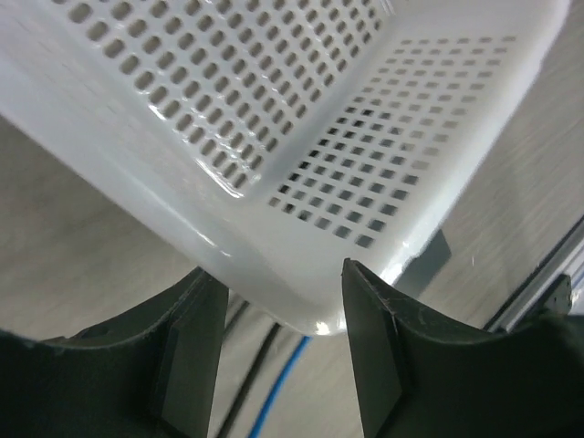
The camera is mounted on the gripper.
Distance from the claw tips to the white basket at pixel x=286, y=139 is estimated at 10.5 centimeters.
